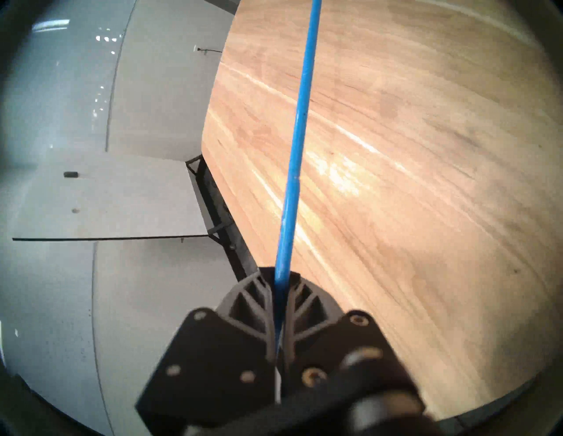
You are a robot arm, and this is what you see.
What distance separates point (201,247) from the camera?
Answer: 2.040m
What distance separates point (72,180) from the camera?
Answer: 1.502m
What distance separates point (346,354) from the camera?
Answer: 0.061m
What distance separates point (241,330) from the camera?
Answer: 0.071m
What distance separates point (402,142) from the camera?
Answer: 0.223m
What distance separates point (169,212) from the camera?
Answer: 1.797m
